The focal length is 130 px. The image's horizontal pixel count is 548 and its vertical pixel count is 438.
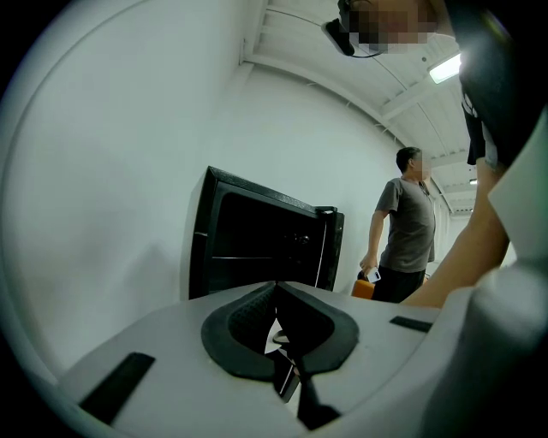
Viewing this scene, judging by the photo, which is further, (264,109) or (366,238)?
(366,238)

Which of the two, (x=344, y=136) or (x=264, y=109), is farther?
(x=344, y=136)

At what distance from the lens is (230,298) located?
7.7cm

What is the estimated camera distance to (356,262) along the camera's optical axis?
1.27 metres

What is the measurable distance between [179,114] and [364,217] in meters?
1.81

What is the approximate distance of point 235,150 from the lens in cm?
93.0

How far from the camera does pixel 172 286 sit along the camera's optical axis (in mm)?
634

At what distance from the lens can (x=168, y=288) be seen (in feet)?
2.03

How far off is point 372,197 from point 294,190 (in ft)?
3.37

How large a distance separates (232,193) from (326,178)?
1159 millimetres

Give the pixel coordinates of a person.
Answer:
[409, 226]

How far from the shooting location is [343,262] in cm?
123.2

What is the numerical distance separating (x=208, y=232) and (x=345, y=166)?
4.811ft

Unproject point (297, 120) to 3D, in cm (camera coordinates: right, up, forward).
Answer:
(22.6, 96.6, 107.6)

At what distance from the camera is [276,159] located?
1.03 m

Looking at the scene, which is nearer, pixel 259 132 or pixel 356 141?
pixel 259 132

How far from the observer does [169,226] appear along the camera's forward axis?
2.080 ft

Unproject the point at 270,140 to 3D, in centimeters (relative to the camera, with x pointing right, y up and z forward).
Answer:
(-3.6, 66.8, 100.8)

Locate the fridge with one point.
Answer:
(256, 249)
